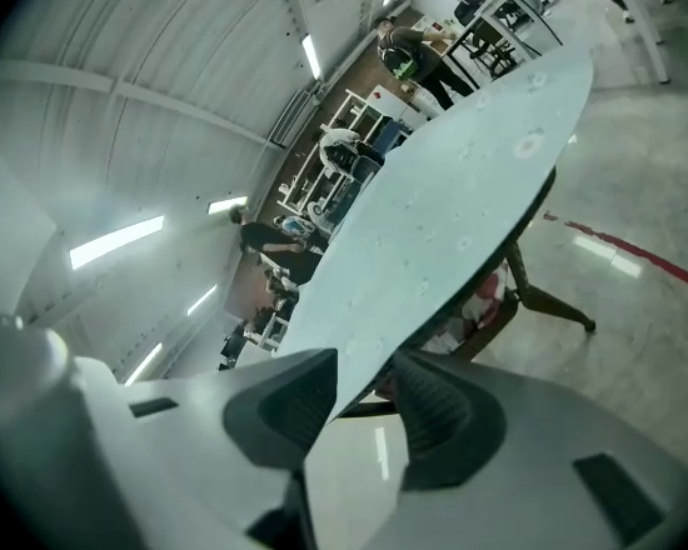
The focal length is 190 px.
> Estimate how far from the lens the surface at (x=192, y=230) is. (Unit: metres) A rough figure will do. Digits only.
3.01
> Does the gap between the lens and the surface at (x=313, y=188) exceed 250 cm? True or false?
true
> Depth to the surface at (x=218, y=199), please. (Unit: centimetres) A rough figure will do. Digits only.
326
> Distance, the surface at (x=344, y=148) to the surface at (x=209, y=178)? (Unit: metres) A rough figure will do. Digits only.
2.41
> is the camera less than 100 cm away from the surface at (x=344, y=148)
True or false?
false
